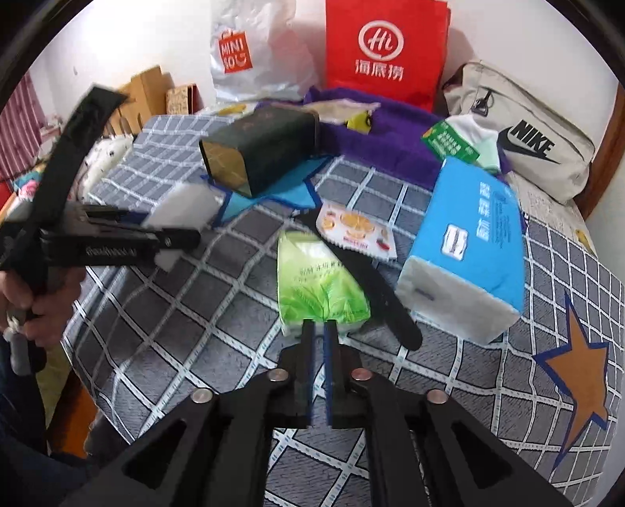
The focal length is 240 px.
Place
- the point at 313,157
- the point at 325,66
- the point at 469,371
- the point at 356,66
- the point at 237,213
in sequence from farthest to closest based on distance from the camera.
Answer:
the point at 325,66 > the point at 356,66 > the point at 313,157 > the point at 237,213 > the point at 469,371

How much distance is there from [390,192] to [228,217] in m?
0.171

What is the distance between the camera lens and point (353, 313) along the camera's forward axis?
0.144 m

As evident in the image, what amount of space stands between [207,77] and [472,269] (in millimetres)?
918

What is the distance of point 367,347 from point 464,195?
0.139 m

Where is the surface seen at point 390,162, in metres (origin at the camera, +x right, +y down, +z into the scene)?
(0.090, -0.108, 0.260)

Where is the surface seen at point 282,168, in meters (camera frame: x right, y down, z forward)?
(-0.033, -0.095, 0.259)

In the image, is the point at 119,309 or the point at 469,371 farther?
the point at 119,309

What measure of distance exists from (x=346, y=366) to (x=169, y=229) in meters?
0.161

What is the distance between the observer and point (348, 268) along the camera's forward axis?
0.536 feet

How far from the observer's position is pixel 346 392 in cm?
7.1

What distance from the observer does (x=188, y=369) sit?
0.141 m

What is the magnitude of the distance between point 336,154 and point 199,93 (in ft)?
2.462

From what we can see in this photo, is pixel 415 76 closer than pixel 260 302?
No

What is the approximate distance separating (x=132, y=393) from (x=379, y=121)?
48.6 cm

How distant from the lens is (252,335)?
0.516 feet

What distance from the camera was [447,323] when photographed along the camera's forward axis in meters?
0.149

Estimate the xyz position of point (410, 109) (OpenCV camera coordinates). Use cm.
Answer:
(17.7, -26.9, 36.5)

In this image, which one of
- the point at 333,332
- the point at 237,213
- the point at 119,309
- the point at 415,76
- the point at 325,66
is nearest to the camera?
the point at 333,332

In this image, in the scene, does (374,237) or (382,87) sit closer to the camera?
(374,237)

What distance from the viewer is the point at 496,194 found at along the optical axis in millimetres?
164

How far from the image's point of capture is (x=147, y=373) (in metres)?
0.133

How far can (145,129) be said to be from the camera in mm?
397
